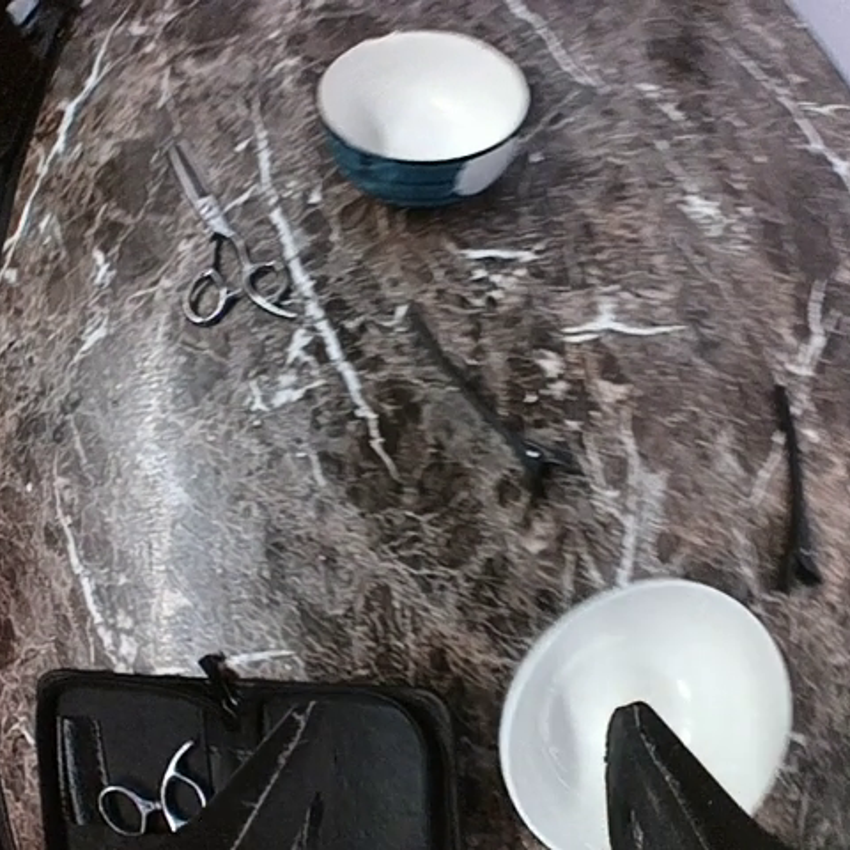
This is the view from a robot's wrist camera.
Q: Give the along-axis distance from the fingertip plane to the black case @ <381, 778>.
1) 3.3 centimetres
2) 6.7 centimetres
3) 1.6 centimetres
4) 0.8 centimetres
A: 2
Q: Current distance from fingertips to the bowl @ <672, 645>?
1) 17.3 centimetres
2) 8.5 centimetres
A: 1
Q: Looking at the image, is the black case situated on the gripper's left or right?
1) left
2) right
A: 1
Q: My camera shows the black case; should I move up or down in this frame to point straight at it?
1) down
2) up
A: 1
